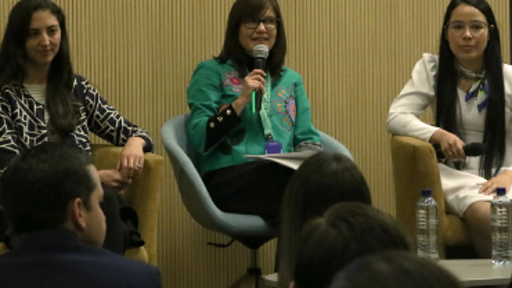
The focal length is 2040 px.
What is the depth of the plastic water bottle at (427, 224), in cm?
783.6
